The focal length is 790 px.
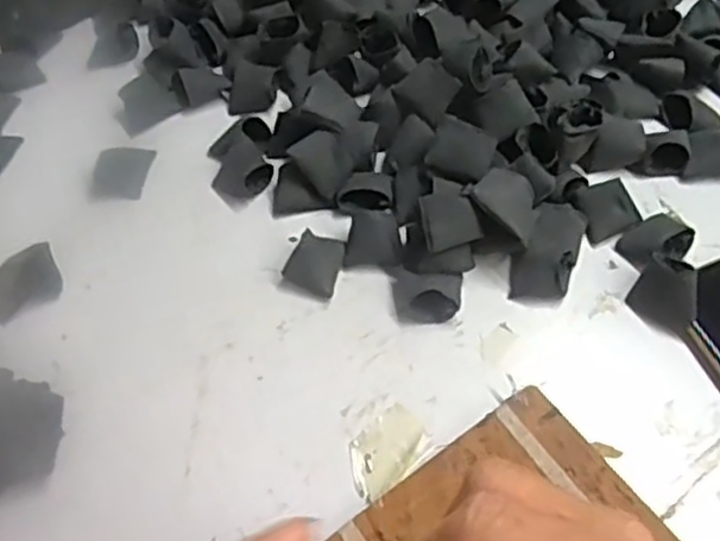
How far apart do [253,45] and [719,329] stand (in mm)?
400

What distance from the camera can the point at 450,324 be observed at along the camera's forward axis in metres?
0.507

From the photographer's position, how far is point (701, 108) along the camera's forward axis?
56.8cm

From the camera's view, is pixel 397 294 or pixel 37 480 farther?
pixel 397 294

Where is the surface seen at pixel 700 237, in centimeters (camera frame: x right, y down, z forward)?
(23.3, -2.3, 52.9)

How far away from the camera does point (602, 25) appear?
58.6cm

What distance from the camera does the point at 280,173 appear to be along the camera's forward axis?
571 mm

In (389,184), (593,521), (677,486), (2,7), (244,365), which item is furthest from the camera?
(2,7)

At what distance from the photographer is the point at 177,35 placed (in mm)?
632

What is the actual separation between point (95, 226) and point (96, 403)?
0.461 ft

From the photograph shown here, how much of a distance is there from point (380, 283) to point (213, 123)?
0.203m

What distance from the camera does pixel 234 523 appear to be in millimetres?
452

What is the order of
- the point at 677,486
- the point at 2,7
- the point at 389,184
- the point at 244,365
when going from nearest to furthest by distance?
the point at 677,486, the point at 244,365, the point at 389,184, the point at 2,7

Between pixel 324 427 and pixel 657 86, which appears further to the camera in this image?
pixel 657 86

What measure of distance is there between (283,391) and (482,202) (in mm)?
170

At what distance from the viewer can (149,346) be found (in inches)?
20.46

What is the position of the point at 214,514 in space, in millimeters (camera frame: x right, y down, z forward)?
(-81, 136, 455)

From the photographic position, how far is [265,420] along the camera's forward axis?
19.01 inches

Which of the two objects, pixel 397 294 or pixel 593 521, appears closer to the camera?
pixel 593 521

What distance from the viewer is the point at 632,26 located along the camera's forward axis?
0.614 meters

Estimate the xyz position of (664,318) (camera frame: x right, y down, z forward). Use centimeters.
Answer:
(19.3, 3.0, 49.3)

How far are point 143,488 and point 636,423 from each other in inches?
11.32

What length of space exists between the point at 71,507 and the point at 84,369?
0.087 metres
